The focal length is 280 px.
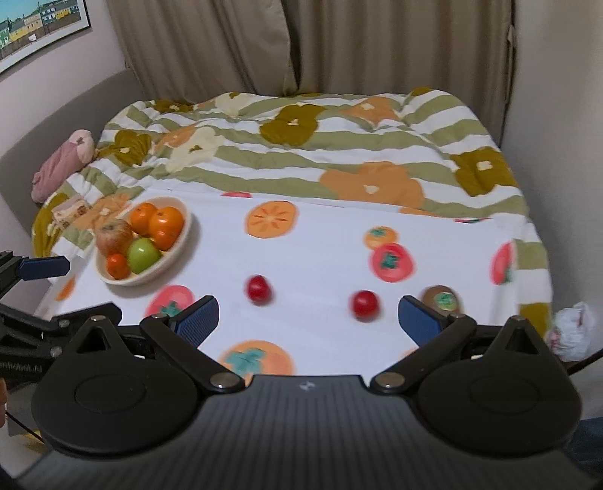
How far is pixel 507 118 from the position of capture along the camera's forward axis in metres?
1.021

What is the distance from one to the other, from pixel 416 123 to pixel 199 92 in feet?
4.169

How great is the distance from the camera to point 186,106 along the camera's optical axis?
4.900ft

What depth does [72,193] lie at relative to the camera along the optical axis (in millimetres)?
863

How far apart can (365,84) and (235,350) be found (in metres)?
1.324

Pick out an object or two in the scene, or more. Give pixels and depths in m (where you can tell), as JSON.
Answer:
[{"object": "reddish apple", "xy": [113, 236], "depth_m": 0.371}, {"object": "pink plush toy", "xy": [63, 166]}, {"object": "white crumpled bag", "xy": [573, 332]}, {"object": "cream bowl", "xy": [150, 277], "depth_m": 0.362}, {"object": "green apple", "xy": [144, 254], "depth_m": 0.352}, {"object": "brown kiwi", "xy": [443, 300], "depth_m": 0.265}]

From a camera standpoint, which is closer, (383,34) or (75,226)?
(75,226)

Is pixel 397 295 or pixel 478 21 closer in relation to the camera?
pixel 397 295

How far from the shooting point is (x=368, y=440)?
0.121 ft

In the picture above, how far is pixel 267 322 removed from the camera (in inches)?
12.48

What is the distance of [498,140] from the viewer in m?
1.135

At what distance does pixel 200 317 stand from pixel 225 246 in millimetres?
311

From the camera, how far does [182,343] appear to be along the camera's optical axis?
0.073 metres

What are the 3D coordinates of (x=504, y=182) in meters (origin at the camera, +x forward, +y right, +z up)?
(0.624, 0.546, 0.135)

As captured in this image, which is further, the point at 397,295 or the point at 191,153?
the point at 191,153

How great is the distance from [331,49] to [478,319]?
1.292 metres

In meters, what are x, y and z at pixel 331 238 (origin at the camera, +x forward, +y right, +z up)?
(0.397, 0.036, -0.009)

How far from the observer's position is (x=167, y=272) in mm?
387
